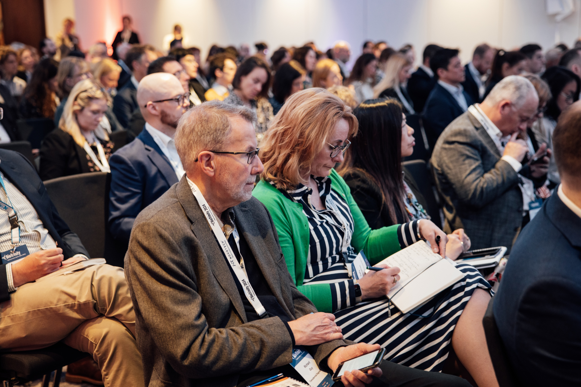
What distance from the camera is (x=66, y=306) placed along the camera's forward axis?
1.71 meters

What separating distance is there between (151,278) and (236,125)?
53 cm

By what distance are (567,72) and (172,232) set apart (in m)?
3.98

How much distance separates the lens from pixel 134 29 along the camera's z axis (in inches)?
640

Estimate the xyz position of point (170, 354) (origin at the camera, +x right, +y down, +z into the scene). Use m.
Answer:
(-0.32, 0.43, 1.33)

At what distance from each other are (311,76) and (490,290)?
6.47 metres

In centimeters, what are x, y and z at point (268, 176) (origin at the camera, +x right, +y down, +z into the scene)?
(-9, -7, 197)

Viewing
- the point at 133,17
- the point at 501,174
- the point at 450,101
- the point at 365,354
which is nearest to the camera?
the point at 365,354

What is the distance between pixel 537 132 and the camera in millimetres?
3818

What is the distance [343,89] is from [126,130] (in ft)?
5.95

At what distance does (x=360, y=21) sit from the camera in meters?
13.1

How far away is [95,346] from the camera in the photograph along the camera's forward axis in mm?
1709

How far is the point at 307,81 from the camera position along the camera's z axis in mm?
6398

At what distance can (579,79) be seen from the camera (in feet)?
13.7

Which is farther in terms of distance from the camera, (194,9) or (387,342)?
(194,9)

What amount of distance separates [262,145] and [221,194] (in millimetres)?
598

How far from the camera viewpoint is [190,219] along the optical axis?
1.45 metres

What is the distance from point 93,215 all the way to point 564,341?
2.06 metres

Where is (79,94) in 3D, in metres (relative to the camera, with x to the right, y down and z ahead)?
(-1.41, -0.66, 3.29)

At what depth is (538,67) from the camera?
654 centimetres

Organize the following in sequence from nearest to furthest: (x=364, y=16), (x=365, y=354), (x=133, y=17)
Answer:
(x=365, y=354)
(x=364, y=16)
(x=133, y=17)

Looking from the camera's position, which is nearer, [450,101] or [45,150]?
[45,150]

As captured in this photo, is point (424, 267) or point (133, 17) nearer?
point (424, 267)
